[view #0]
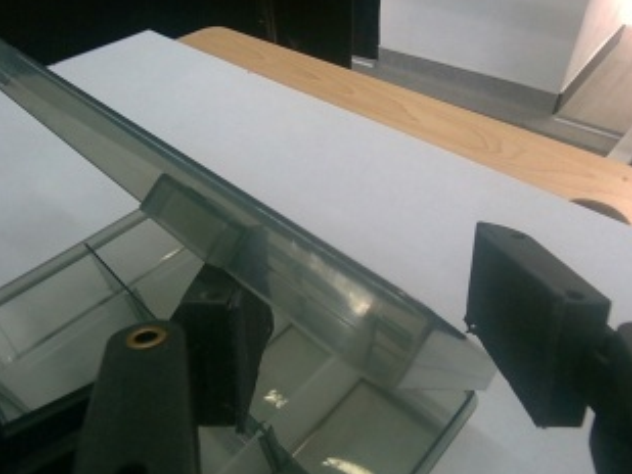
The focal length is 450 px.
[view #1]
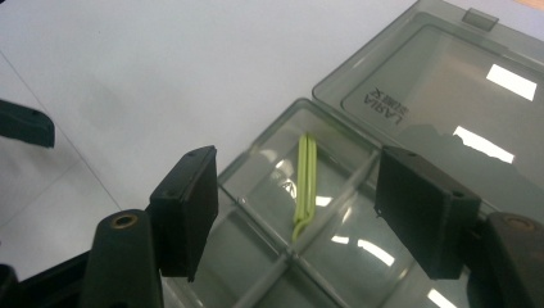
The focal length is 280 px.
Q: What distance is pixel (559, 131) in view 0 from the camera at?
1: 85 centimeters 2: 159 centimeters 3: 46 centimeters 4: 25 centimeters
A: 2: 159 centimeters
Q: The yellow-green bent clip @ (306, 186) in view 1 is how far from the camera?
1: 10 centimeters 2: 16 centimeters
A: 2: 16 centimeters
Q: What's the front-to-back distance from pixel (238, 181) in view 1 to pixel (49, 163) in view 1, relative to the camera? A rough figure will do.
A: 3 centimeters
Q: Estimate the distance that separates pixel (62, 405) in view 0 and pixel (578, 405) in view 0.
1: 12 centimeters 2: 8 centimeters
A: 2: 8 centimeters
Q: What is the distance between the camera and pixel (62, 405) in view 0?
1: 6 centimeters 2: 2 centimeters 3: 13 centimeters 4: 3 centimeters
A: 1: 6 centimeters
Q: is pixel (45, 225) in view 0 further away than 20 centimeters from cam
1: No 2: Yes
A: 2: Yes
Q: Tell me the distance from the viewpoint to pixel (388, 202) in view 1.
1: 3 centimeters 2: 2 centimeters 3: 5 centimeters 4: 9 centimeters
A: 4: 9 centimeters
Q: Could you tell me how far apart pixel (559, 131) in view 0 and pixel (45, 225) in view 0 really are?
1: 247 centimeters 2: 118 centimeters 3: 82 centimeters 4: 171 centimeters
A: 4: 171 centimeters
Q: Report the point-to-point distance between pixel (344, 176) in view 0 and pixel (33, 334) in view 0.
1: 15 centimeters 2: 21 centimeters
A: 2: 21 centimeters
